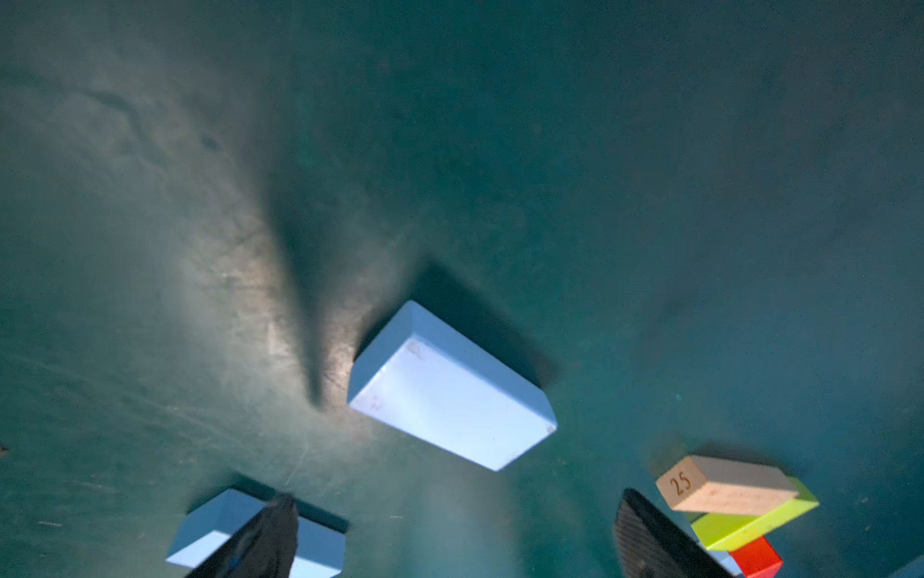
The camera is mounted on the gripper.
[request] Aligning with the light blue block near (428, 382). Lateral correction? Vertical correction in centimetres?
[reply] 0.8 left and 3.3 up
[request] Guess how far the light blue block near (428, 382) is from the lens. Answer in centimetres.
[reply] 8.3
